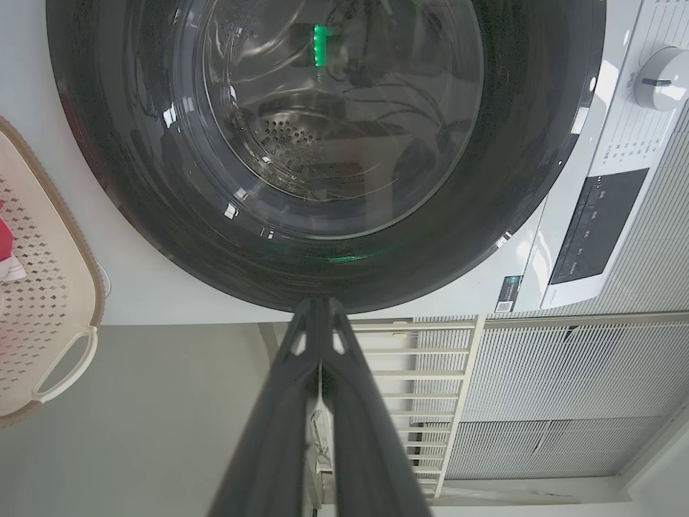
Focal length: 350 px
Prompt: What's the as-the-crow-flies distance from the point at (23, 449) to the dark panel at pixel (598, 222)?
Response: 833 mm

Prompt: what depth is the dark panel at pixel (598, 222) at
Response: 450 mm

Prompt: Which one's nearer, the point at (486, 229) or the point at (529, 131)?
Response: the point at (529, 131)

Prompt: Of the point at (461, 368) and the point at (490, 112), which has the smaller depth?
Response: the point at (490, 112)

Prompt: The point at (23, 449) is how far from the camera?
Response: 456 mm

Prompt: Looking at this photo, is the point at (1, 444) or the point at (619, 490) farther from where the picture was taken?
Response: the point at (619, 490)

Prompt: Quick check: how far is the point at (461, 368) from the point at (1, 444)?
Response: 1622 mm

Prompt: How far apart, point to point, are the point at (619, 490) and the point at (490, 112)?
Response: 3119 mm

